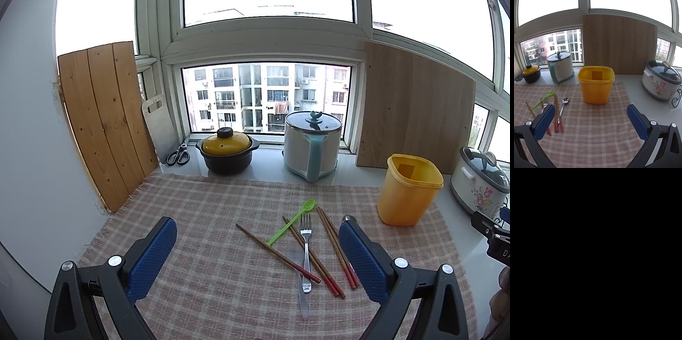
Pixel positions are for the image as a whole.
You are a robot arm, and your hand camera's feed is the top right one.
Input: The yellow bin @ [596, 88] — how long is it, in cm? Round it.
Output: About 17 centimeters
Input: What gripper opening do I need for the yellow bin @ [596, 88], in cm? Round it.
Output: About 12 centimeters
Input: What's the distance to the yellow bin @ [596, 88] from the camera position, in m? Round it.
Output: About 0.31 meters
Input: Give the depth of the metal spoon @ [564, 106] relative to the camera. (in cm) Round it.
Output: About 37 centimeters
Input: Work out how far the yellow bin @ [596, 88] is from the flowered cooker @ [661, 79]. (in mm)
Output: About 320 millimeters
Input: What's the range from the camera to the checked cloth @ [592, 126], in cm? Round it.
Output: About 29 centimeters
